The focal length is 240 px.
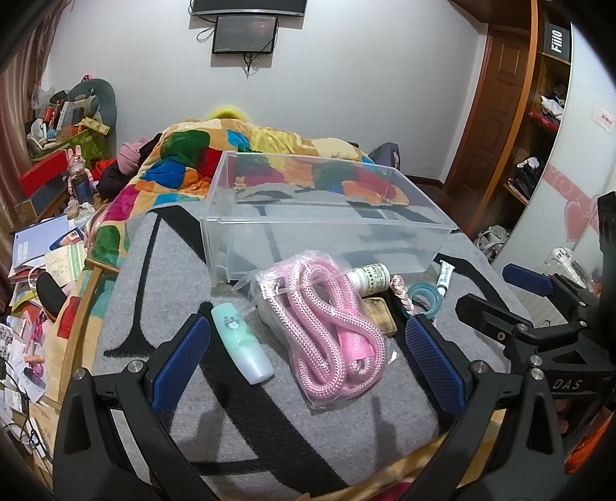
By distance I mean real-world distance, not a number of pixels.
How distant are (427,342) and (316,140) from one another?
967 mm

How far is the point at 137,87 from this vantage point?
39.93 inches

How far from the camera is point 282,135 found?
33.30 inches

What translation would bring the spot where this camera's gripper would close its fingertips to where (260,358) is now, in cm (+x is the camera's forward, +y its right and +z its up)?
(2.0, -3.3, -4.1)

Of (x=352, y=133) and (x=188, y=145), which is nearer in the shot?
(x=188, y=145)

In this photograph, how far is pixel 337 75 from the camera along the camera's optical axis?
1381 millimetres

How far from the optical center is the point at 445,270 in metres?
0.264

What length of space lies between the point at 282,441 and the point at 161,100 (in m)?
1.853

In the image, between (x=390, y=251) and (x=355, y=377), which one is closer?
(x=355, y=377)

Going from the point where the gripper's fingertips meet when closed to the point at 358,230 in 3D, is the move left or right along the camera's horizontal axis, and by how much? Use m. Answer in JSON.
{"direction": "right", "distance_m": 0.044}

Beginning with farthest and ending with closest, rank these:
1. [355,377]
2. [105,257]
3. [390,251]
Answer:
[105,257]
[390,251]
[355,377]

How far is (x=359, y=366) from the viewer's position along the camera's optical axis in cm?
14.8

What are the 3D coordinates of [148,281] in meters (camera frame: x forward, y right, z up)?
(0.192, -0.156, -0.031)

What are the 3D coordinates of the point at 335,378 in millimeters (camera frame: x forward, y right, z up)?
(137, 18, -84)

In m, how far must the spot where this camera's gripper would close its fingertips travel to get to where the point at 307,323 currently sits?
0.031

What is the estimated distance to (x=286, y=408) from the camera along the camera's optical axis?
13.7 cm

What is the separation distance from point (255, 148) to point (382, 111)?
1412mm

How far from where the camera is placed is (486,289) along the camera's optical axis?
260 mm

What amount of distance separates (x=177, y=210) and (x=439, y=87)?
234.3 cm

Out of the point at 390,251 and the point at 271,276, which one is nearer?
the point at 271,276

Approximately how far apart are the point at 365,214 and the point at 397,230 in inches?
5.75

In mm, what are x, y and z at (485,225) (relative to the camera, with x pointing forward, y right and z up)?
(1303, 1241, 169)

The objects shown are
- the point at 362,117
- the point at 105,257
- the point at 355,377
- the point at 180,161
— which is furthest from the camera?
the point at 362,117

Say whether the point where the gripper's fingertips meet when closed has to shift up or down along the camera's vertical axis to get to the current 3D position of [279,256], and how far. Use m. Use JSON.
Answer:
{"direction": "up", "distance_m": 0.029}

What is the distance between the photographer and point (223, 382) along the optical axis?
0.143m

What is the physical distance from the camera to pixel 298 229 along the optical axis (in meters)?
0.188

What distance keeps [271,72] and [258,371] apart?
1736 millimetres
